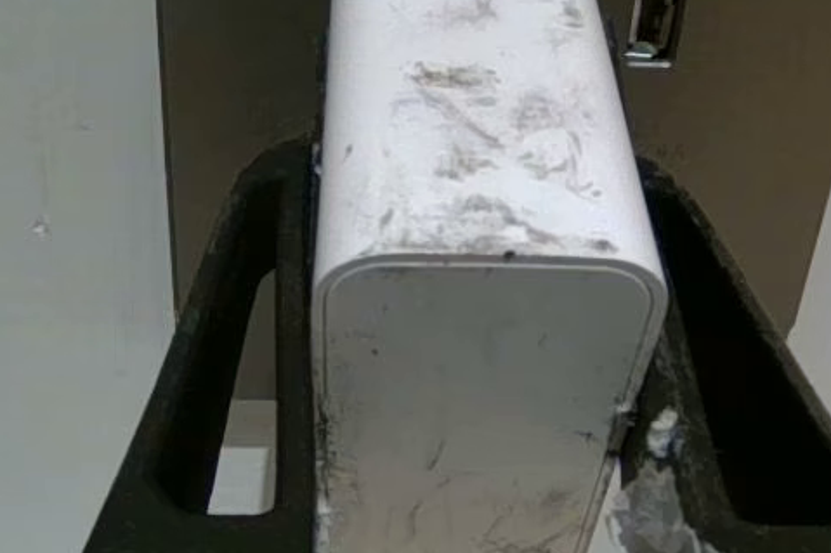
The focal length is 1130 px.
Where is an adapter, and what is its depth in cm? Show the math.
Position in the image: (484, 283)
Endpoints: (311, 299), (667, 299)
Apparent span = 667 - 311 = 356 px
Physical span ≈ 3.0 cm
Depth = focal length × physical span / apparent span = 1130 × 3.0 / 356 = 9.5 cm
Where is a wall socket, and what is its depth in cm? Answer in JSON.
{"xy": [772, 25], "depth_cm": 14.1}
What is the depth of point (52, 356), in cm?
18.2
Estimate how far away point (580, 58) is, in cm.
11.0
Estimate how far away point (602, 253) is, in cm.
9.2
